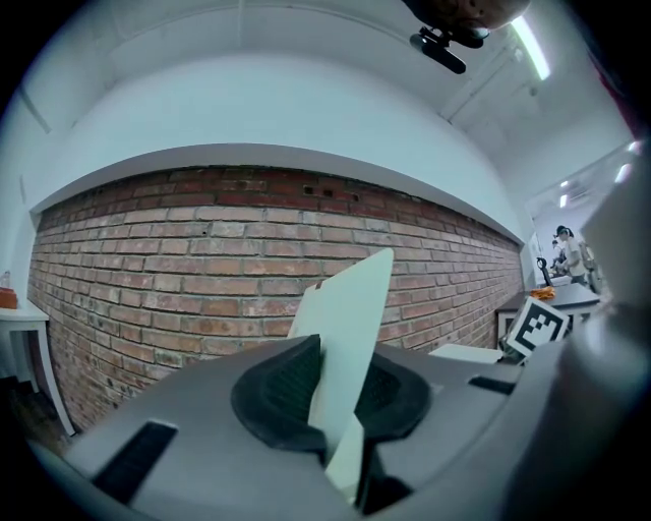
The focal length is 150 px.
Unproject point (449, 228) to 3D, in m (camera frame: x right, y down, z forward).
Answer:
(0.732, -0.196, 0.760)

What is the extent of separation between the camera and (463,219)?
0.850m

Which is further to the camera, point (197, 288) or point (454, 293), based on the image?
point (454, 293)

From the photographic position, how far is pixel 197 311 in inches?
14.17

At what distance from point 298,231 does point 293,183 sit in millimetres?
199

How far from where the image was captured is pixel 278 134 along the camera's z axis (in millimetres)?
400

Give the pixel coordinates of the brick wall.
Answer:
(154,266)

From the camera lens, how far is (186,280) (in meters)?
0.368

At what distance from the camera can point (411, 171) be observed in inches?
21.54

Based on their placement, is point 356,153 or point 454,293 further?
point 454,293

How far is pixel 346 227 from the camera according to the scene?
21.85 inches

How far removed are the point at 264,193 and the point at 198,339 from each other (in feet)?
1.687

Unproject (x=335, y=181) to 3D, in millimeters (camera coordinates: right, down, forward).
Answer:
(39, -328, 589)

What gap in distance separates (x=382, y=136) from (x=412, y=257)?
0.564m

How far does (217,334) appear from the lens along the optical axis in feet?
1.190

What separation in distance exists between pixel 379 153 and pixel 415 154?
0.888ft

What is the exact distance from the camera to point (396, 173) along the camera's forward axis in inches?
20.46

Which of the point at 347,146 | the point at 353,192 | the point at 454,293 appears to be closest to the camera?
the point at 347,146
